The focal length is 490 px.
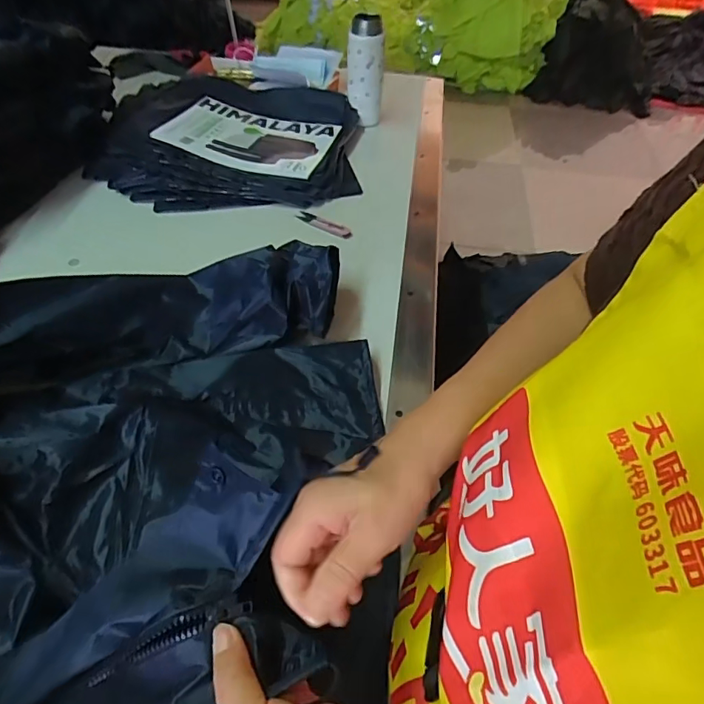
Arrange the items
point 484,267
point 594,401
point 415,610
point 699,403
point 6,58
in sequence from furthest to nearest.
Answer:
point 484,267, point 6,58, point 415,610, point 594,401, point 699,403

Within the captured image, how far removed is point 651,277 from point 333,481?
0.19 metres

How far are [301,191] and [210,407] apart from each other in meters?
0.42

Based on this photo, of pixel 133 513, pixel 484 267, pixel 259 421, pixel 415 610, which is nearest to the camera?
pixel 415 610

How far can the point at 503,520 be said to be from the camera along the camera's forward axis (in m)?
0.21

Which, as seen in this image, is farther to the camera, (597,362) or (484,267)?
(484,267)

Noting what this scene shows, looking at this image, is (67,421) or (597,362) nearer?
(597,362)

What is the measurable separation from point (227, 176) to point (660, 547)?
79.4 centimetres

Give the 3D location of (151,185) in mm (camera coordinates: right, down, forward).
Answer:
(-321, -265, 779)

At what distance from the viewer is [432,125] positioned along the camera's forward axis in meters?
1.10

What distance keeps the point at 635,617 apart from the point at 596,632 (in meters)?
0.01

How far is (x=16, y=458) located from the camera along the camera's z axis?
0.43 meters

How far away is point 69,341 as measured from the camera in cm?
50.9

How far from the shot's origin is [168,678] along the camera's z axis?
0.907 feet

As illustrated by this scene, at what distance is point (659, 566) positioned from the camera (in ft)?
0.50

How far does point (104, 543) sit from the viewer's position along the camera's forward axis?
420 mm

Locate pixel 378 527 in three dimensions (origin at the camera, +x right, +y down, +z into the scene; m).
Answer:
(0.014, 0.093, 0.258)

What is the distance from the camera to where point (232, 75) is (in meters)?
1.04

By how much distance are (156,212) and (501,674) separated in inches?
30.13

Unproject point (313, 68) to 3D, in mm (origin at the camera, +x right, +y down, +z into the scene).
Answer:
(-78, -583, 1002)

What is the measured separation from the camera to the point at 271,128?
918 millimetres

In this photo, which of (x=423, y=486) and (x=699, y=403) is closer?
(x=699, y=403)

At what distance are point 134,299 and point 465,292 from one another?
2.423 ft
